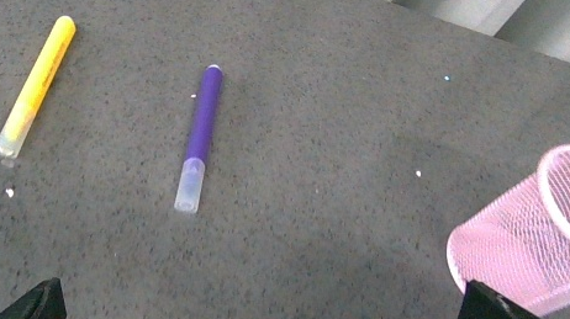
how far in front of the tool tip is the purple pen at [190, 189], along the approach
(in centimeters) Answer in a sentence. Along where the gripper points, the separation between its tips and the purple pen at [190, 189] is 21.3 cm.
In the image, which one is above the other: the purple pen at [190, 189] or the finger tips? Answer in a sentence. In the image, the purple pen at [190, 189] is above the finger tips.
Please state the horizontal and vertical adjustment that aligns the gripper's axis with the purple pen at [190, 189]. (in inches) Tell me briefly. Go 0.9 in left and 3.6 in down.
